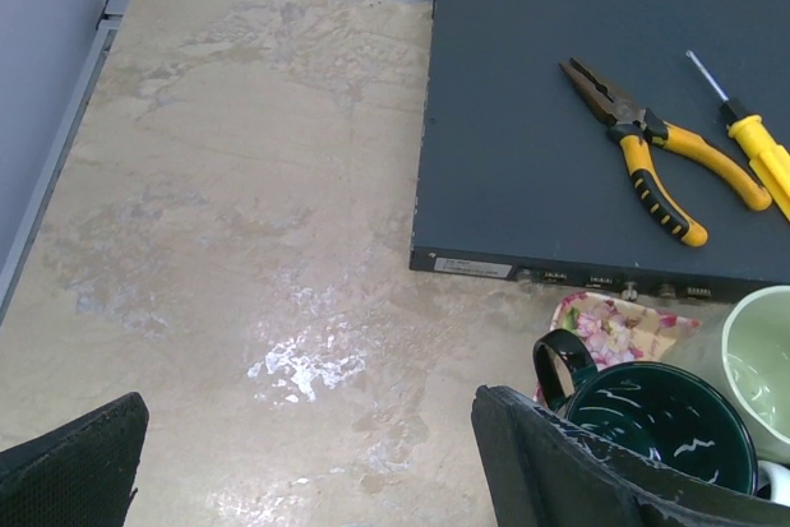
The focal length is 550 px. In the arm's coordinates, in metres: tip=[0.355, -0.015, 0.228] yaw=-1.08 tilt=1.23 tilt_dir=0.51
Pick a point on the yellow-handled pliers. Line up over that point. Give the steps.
Yellow-handled pliers: at (638, 128)
Going straight down, the gripper lands at: (348, 477)
Offset right in the image ≈ 0.196 m
Offset up in the image ≈ 0.214 m
Image right, in the arm's axes = (cos(yaw), sin(yaw)) = (cos(-1.08), sin(-1.08)) = (0.471, -0.882)
Image up, in the arm's axes = (-sin(yaw), cos(yaw)) = (0.882, 0.471)
Move = offset right × image right + offset up × image up = 0.196 × (0.471, -0.882) + 0.214 × (0.882, 0.471) = (0.281, -0.072) m
New position = tip + move = (0.355, -0.015) + (0.281, -0.072) = (0.636, -0.087) m
Length of the move = √(0.281² + (-0.072)²) = 0.290 m
Already lined up (within 0.02 m)? 0.290 ≥ 0.02, so no
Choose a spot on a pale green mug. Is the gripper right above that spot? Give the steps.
Pale green mug: at (784, 355)
Going straight down, the gripper lands at: (348, 477)
Offset right in the image ≈ 0.254 m
Offset up in the image ≈ 0.061 m
Image right, in the arm's axes = (cos(yaw), sin(yaw)) = (cos(-1.08), sin(-1.08)) = (0.471, -0.882)
Image up, in the arm's axes = (-sin(yaw), cos(yaw)) = (0.882, 0.471)
Move = offset right × image right + offset up × image up = 0.254 × (0.471, -0.882) + 0.061 × (0.882, 0.471) = (0.173, -0.195) m
New position = tip + move = (0.355, -0.015) + (0.173, -0.195) = (0.528, -0.210) m
Length of the move = √(0.173² + (-0.195)²) = 0.261 m
Lined up (within 0.02 m)? 0.261 ≥ 0.02, so no
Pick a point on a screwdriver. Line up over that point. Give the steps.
Screwdriver: at (777, 170)
Going straight down, the gripper lands at: (348, 477)
Offset right in the image ≈ 0.273 m
Offset up in the image ≈ 0.176 m
Image right, in the arm's axes = (cos(yaw), sin(yaw)) = (cos(-1.08), sin(-1.08)) = (0.471, -0.882)
Image up, in the arm's axes = (-sin(yaw), cos(yaw)) = (0.882, 0.471)
Move = offset right × image right + offset up × image up = 0.273 × (0.471, -0.882) + 0.176 × (0.882, 0.471) = (0.284, -0.158) m
New position = tip + move = (0.355, -0.015) + (0.284, -0.158) = (0.639, -0.173) m
Length of the move = √(0.284² + (-0.158)²) = 0.325 m
Already lined up (within 0.02 m)? 0.325 ≥ 0.02, so no
